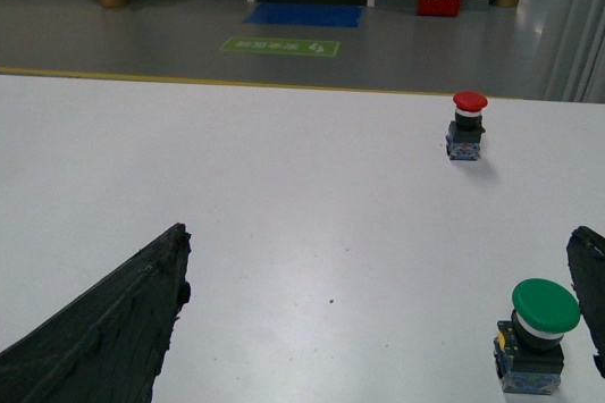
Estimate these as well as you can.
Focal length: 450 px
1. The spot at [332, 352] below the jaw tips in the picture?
yes
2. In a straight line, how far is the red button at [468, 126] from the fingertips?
approx. 426 millimeters
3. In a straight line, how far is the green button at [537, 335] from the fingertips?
approx. 208 millimeters
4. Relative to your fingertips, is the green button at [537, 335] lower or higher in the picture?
lower
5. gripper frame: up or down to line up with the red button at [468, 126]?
down
